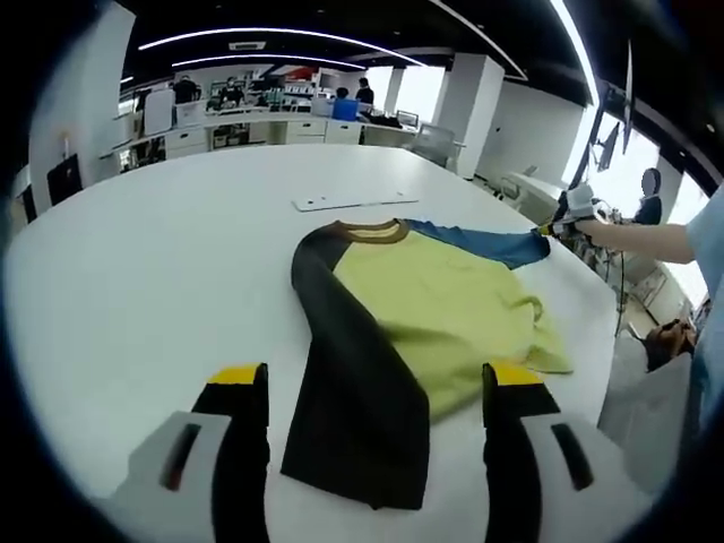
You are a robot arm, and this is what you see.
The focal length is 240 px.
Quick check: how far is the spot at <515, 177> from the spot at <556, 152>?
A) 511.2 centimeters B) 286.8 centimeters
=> B)
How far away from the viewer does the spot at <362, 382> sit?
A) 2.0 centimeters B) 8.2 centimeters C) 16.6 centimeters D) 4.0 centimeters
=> C)
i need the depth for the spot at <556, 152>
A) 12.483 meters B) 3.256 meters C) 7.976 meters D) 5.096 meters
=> B)
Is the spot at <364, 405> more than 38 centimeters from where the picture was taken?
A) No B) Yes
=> A)
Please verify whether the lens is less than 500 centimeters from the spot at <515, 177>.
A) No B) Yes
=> B)
